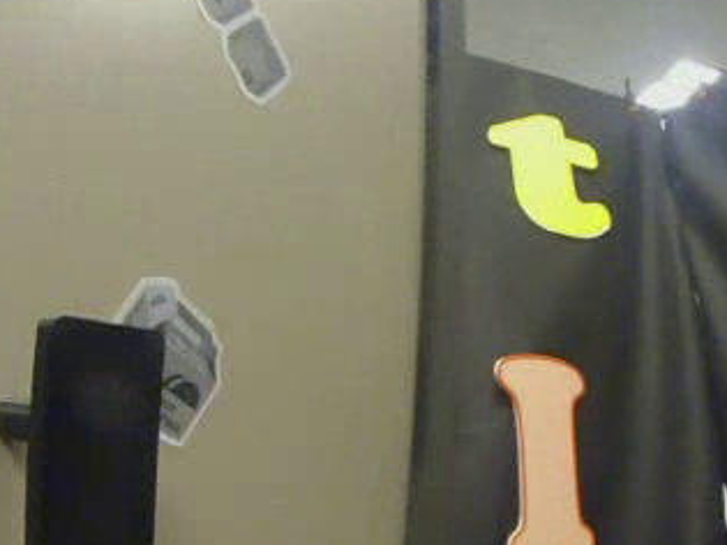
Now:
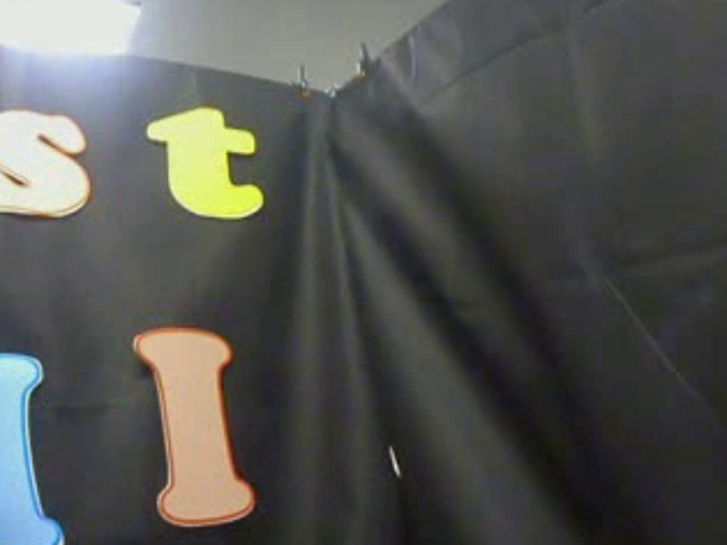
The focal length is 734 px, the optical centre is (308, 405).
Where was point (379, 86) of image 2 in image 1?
[725, 112]
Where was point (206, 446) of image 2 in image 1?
[556, 486]
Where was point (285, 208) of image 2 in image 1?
[627, 233]
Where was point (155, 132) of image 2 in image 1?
[497, 136]
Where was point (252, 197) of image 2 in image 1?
[600, 217]
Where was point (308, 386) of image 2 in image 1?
[648, 427]
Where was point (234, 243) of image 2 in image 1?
[584, 265]
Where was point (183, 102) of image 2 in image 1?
[519, 106]
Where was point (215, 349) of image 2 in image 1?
[571, 381]
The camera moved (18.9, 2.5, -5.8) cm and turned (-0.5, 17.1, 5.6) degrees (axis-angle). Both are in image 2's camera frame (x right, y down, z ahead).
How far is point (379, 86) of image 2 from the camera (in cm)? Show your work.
Match in image 1: (725, 112)
Lens distortion: too large to triangulate
Depth by eye ≈ 117.9 cm
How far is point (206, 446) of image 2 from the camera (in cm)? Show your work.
Match in image 1: (556, 486)
Lens distortion: too large to triangulate
Depth by eye ≈ 100.8 cm
